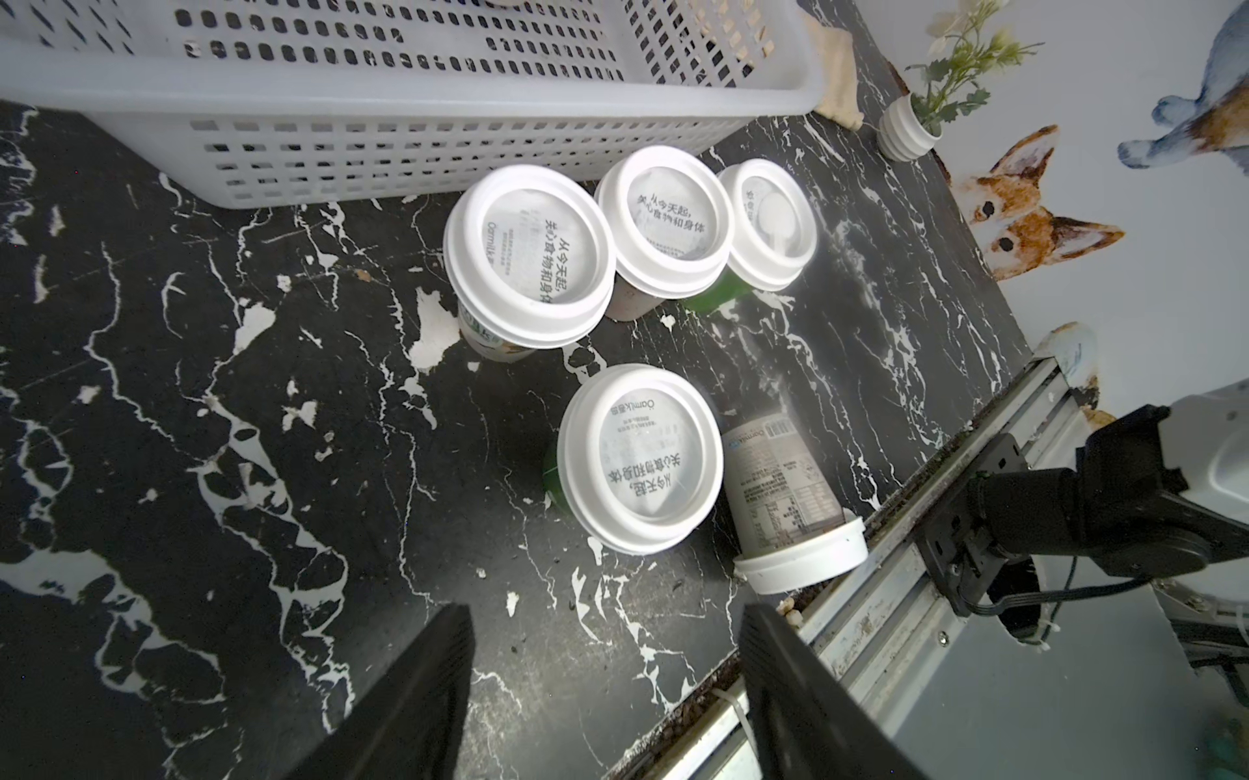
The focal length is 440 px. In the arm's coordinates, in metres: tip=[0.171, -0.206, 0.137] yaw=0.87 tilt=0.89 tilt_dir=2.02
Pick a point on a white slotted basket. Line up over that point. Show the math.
White slotted basket: pixel (404, 89)
Where the gripper would land: (487, 579)
Gap right in the picture ≈ -0.058 m
Gap up in the picture ≈ 0.139 m
Picture right, in the arm's axes = (cos(yaw), sin(yaw)) = (cos(0.87), sin(0.87)) = (0.645, 0.764)
Picture up, in the arm's axes = (-sin(yaw), cos(yaw)) = (-0.764, 0.645)
Move = gap right × picture right + gap up × picture up = -0.058 × (0.645, 0.764) + 0.139 × (-0.764, 0.645) = (-0.144, 0.045) m
Goal = tip + move = (0.171, -0.206) + (-0.144, 0.045) = (0.027, -0.161) m
Distance to move = √((-0.144)² + 0.045²) = 0.151 m
Lined up to begin with (within 0.02 m)? 0.151 ≥ 0.02, so no
